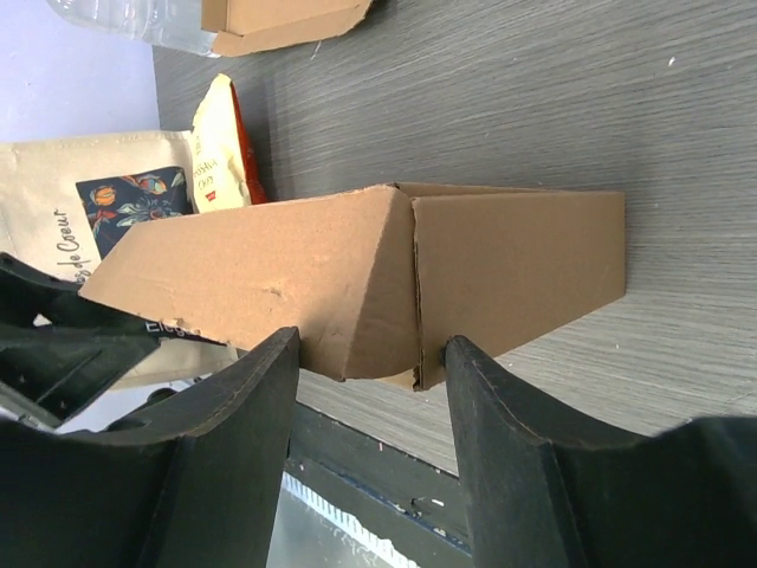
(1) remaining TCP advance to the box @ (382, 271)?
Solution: ~0.7cm
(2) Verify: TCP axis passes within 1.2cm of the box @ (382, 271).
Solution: No
